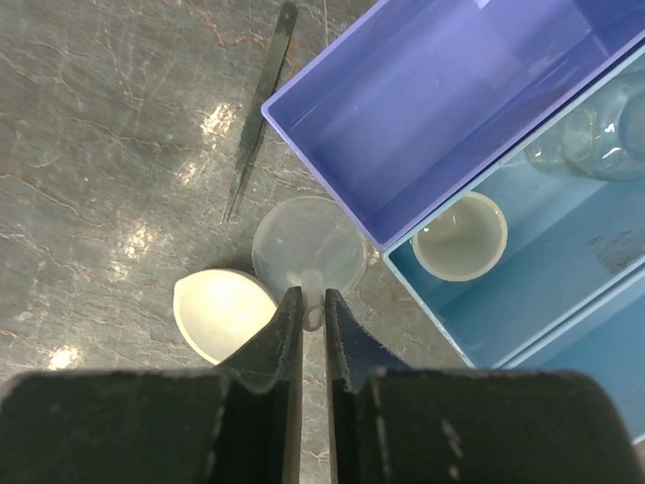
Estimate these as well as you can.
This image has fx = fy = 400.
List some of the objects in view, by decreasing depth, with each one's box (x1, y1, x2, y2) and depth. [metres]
1. blue plastic tray: [507, 266, 645, 442]; 0.230 m
2. blue plastic tray: [263, 0, 645, 248]; 0.215 m
3. blue plastic tray: [384, 46, 645, 367]; 0.205 m
4. clear glass bottle: [526, 72, 645, 182]; 0.160 m

